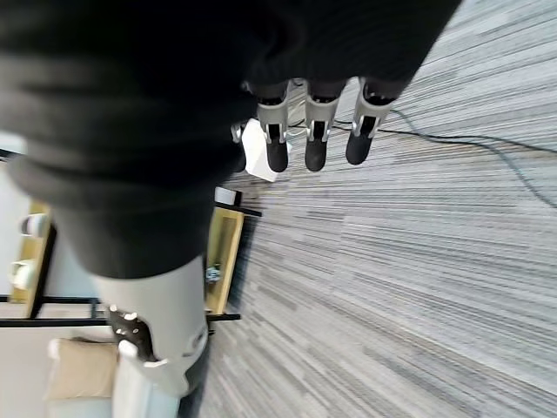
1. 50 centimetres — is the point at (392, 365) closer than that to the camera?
Nope
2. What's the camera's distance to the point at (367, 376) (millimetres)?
Maybe 721 millimetres.
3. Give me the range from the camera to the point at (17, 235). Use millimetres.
I'd estimate 1090 millimetres.
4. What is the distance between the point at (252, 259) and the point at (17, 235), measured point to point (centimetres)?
About 96.7 centimetres.
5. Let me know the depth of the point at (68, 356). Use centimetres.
The point at (68, 356) sits about 149.8 centimetres away.
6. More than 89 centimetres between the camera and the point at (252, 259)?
Yep
